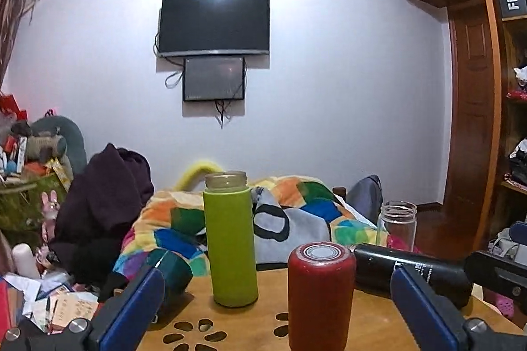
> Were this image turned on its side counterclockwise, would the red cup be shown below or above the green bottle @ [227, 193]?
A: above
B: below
A
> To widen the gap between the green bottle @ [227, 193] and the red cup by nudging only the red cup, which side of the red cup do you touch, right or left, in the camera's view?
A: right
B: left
B
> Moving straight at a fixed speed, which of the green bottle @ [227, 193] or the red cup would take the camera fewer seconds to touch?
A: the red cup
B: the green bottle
A
